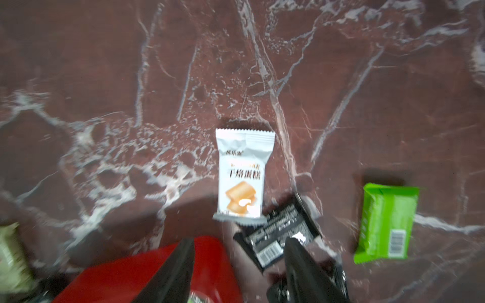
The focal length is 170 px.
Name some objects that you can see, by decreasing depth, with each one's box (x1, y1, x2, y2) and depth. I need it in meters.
- black snack packet: [233, 193, 319, 272]; 0.175 m
- green snack packet: [354, 183, 419, 264]; 0.166 m
- red container: [53, 236, 243, 303]; 0.166 m
- white snack packet: [213, 129, 275, 225]; 0.161 m

